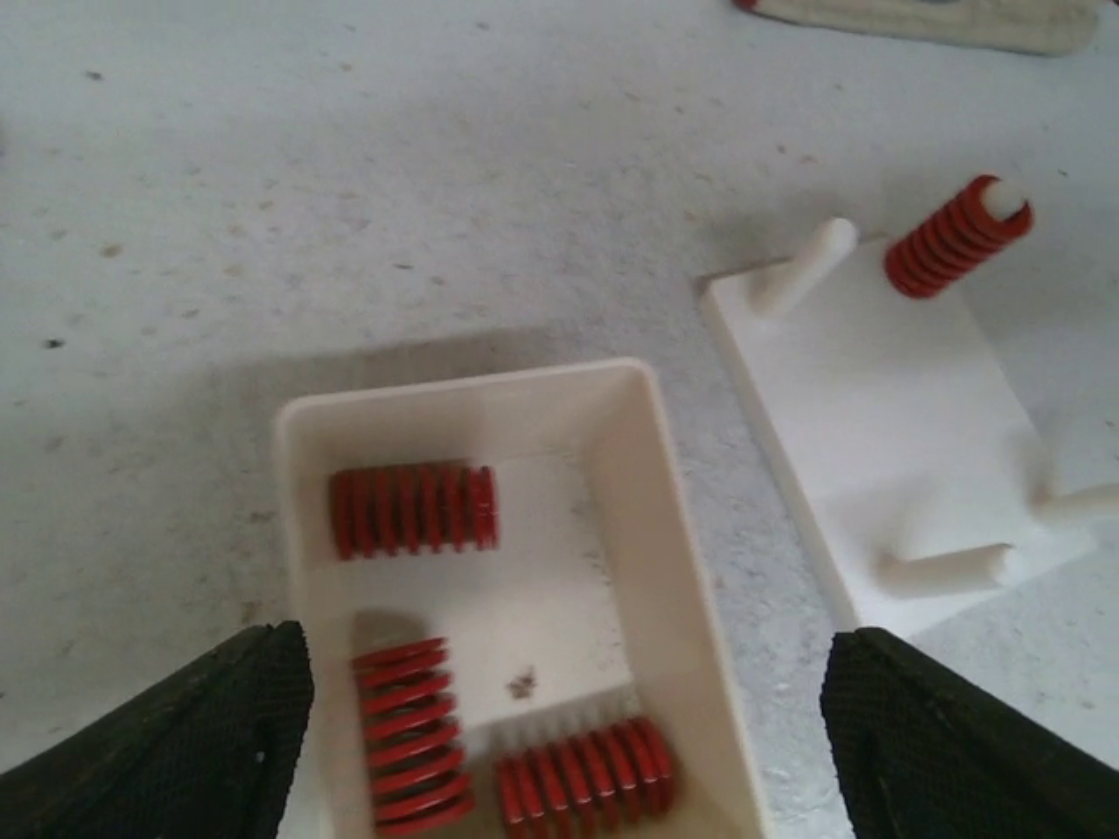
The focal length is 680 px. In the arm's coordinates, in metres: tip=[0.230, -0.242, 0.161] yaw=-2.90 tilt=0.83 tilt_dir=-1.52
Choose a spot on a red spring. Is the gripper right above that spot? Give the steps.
Red spring: pixel (962, 235)
Where the gripper would land: (490, 680)
Error right in the image ≈ 0.176 m
Error up in the image ≈ 0.165 m
Image right, in the arm's axes = (cos(yaw), sin(yaw)) = (cos(-2.90), sin(-2.90)) = (-0.971, -0.239)
Image up, in the arm's axes = (-sin(yaw), cos(yaw)) = (0.239, -0.971)
Move = error right × image right + error up × image up = 0.176 × (-0.971, -0.239) + 0.165 × (0.239, -0.971) = (-0.131, -0.202) m
Goal = tip + move = (0.230, -0.242) + (-0.131, -0.202) = (0.099, -0.444) m
Length of the move = √((-0.131)² + (-0.202)²) = 0.241 m
Lined up (within 0.02 m)? 0.241 ≥ 0.02, so no
